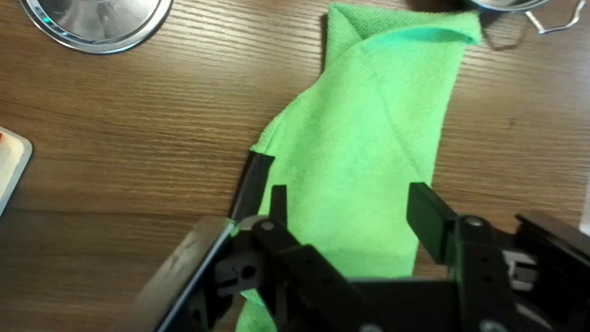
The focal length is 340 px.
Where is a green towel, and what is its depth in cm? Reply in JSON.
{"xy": [351, 139], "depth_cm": 23.2}
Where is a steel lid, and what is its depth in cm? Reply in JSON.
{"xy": [99, 26], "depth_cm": 22.5}
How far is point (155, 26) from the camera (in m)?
0.229
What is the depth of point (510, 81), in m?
0.250
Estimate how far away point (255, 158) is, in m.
0.239
